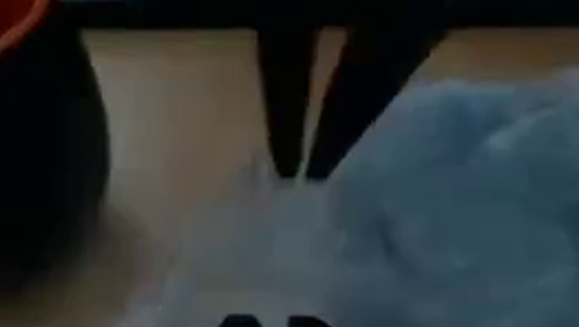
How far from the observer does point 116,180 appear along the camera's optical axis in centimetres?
32.4

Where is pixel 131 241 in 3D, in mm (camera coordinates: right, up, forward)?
(-67, -33, 296)

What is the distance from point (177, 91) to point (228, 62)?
3.5 centimetres

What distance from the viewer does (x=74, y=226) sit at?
10.36 inches

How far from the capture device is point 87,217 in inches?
10.60

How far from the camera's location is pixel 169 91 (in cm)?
37.2

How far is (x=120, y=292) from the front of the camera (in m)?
0.275

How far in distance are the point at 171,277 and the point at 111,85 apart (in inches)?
5.44

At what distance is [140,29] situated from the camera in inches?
16.26

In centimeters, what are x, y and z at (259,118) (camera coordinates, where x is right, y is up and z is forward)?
(-1.6, 2.2, 35.6)

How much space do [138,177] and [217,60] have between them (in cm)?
9.6

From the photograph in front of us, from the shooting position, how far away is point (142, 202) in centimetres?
31.4

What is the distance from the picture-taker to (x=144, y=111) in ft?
1.185

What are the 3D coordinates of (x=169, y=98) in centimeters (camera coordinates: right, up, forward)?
(-6.3, 3.3, 36.9)

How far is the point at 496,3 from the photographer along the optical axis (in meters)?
0.407
